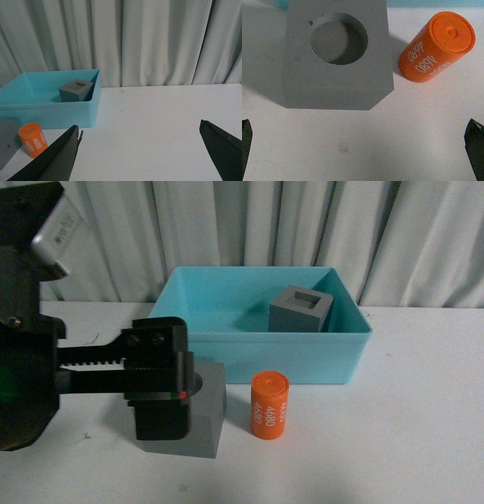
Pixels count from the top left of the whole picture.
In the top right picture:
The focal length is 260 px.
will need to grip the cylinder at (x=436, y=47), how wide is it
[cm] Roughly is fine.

Around 4cm, I'd say.

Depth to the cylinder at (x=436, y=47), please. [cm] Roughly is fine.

The camera is 23cm from the cylinder at (x=436, y=47).

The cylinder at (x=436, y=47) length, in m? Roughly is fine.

Maybe 0.09m.

